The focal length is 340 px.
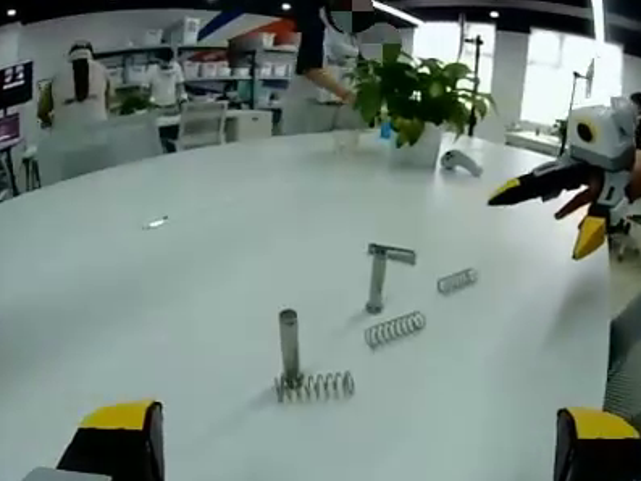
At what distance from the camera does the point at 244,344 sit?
0.254 metres

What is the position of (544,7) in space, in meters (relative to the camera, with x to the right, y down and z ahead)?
(3.046, -3.458, 3.249)

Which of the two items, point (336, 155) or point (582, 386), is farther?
point (336, 155)

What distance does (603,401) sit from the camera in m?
0.170

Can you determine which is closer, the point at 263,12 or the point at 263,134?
the point at 263,134

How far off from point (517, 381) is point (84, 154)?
4.014ft

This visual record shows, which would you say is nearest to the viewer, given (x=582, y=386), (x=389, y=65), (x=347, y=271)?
(x=582, y=386)

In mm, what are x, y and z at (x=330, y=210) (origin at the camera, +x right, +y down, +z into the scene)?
(15, -47, 538)

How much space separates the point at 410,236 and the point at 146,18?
520.4cm

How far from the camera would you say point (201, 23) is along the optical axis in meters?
4.152

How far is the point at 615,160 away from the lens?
0.243 m

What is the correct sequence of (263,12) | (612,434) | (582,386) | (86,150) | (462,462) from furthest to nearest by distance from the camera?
(263,12), (86,150), (582,386), (462,462), (612,434)

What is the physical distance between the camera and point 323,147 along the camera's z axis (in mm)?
1116

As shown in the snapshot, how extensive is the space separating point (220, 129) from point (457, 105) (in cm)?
248.7

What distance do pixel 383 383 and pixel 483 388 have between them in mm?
72

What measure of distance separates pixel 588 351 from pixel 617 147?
208 millimetres

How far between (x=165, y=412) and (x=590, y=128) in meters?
0.446

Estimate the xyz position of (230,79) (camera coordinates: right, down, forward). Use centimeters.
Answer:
(-124.9, -210.2, 405.8)

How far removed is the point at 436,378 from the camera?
21.8 centimetres

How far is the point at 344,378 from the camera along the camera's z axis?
0.725ft

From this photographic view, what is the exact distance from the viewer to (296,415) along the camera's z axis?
193 millimetres

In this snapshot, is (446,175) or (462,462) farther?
(446,175)

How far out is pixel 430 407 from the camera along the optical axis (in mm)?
194
